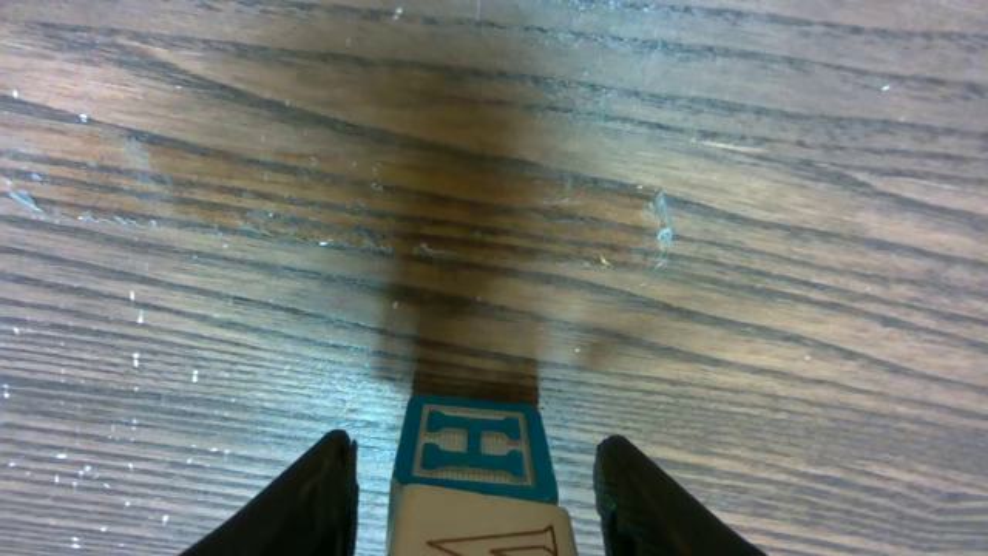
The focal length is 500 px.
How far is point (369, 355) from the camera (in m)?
0.111
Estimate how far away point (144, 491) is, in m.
0.121
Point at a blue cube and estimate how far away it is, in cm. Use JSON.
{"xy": [471, 447], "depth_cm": 9.8}
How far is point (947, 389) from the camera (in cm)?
11.8
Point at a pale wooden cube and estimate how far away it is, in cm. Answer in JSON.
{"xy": [451, 522], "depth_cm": 8.1}
